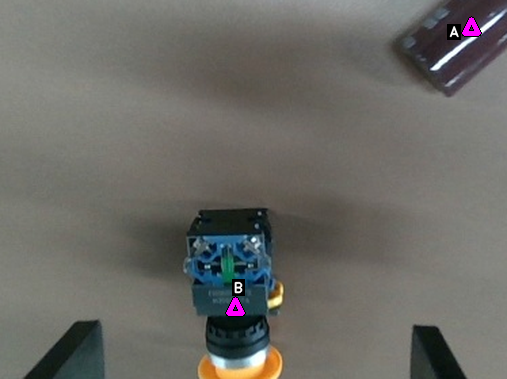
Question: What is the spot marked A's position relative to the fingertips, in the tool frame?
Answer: 8cm to the right, 10cm up, 4cm forward

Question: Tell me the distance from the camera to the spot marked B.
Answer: 22cm

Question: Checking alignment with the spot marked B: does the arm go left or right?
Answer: left

